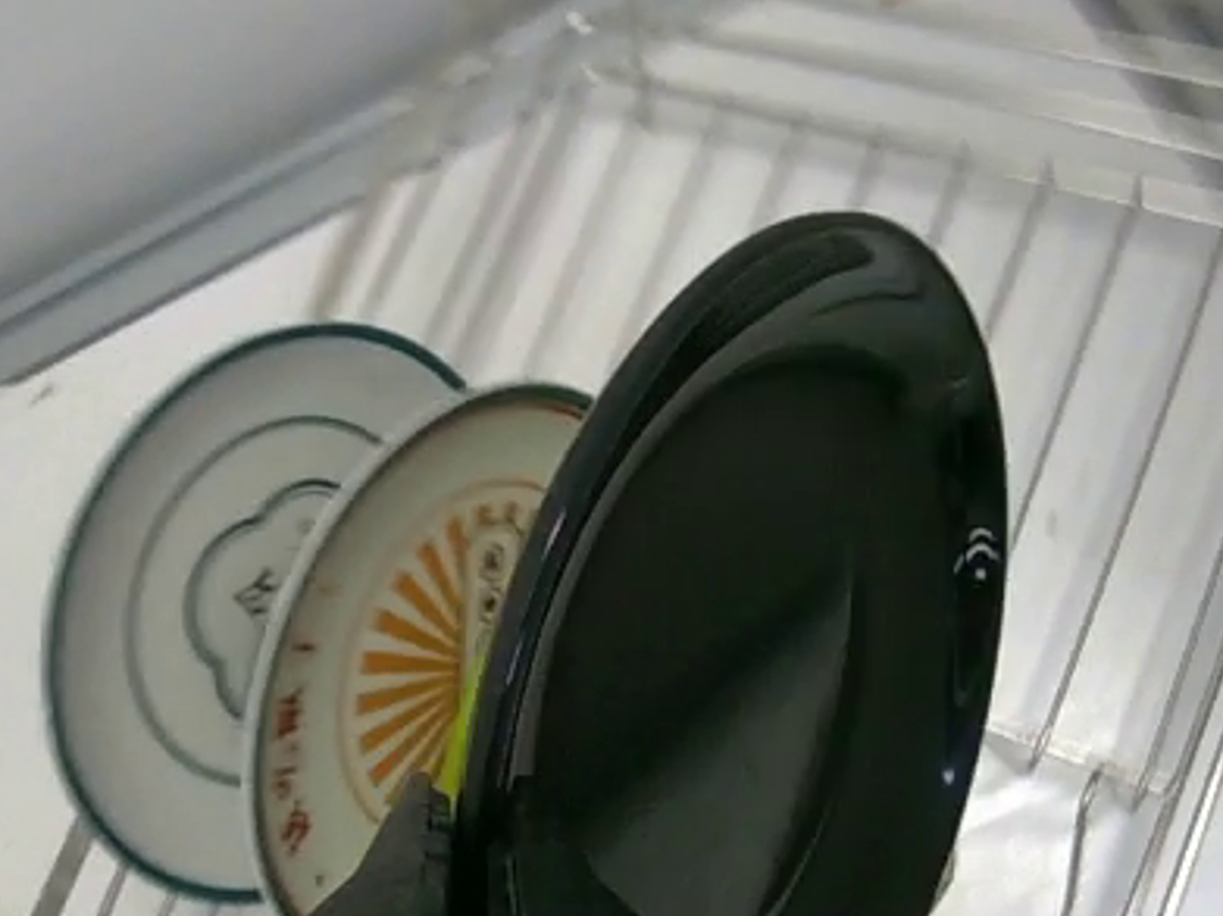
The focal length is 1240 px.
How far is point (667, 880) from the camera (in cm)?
17.1
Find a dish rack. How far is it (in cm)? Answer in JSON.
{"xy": [1199, 257], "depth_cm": 42.0}
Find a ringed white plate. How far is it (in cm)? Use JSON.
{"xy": [204, 504], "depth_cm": 33.9}
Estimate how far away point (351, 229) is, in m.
0.510
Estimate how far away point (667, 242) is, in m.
0.473
